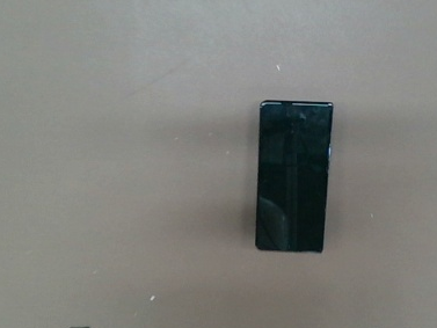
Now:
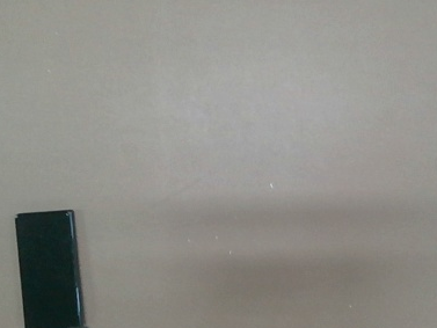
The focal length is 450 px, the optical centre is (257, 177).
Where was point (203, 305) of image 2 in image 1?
[196, 216]
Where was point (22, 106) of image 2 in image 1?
out of view
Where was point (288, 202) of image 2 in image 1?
[297, 89]
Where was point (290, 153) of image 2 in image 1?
[301, 25]
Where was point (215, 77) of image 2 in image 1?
out of view
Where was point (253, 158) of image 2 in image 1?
[253, 32]
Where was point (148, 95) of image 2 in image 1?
out of view
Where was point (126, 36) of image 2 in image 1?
out of view
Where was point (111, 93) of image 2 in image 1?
out of view
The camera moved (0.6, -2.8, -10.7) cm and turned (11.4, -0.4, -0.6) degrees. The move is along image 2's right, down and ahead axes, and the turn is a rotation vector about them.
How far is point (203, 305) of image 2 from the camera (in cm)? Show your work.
In image 1: (196, 216)
Lens distortion: small
Without the rotation = (196, 216) rotated by (-11.4, 0.4, 0.6) degrees = (196, 308)
Disparity in x = 196 - 203 = -7 px, too small to triangulate
Estimated depth ≈ 56.5 cm
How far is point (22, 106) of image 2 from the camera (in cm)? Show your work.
In image 1: out of view, so can't triangulate
Estimated depth ≈ 55.2 cm
